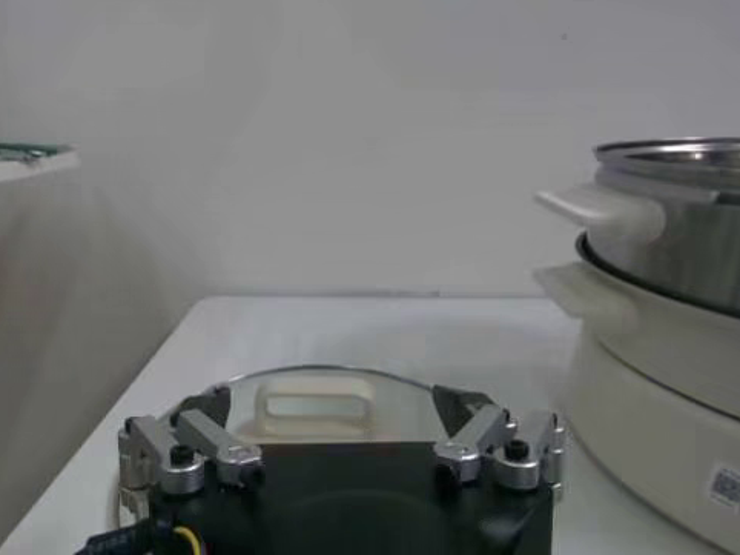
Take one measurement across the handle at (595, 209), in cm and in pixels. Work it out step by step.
Physical span ≈ 8.0 cm
Opposite edges: (539, 193), (663, 229)
Apparent span = √((663 − 539)² + (229 − 193)²) = 129 px
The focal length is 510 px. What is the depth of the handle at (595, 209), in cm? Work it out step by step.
Depth = focal length × physical span ÷ apparent span = 510 × 8.0 ÷ 129 = 31.6 cm
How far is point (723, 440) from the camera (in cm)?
27.5
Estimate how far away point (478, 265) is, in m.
0.67
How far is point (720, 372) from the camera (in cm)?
27.0
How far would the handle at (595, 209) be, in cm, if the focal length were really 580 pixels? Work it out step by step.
Depth = focal length × physical span ÷ apparent span = 580 × 8.0 ÷ 129 = 36.0 cm
